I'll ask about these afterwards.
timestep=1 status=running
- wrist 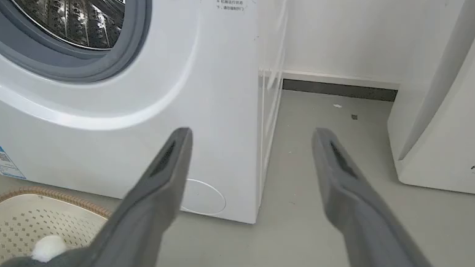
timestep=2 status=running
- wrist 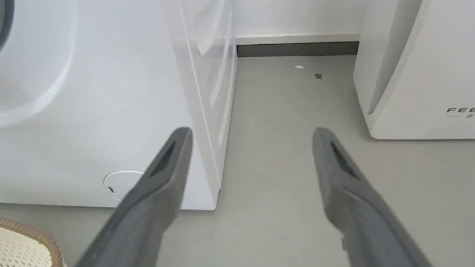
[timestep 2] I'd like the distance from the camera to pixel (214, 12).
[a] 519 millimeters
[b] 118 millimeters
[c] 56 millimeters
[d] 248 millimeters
[a]
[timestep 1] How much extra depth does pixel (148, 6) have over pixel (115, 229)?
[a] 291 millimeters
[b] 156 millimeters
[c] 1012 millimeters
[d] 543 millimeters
[a]
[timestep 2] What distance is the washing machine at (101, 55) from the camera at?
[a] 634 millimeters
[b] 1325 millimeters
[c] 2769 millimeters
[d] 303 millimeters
[d]
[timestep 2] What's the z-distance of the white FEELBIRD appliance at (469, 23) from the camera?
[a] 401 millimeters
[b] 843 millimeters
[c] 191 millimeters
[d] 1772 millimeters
[a]
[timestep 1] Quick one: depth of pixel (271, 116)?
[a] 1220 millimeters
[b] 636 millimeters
[b]
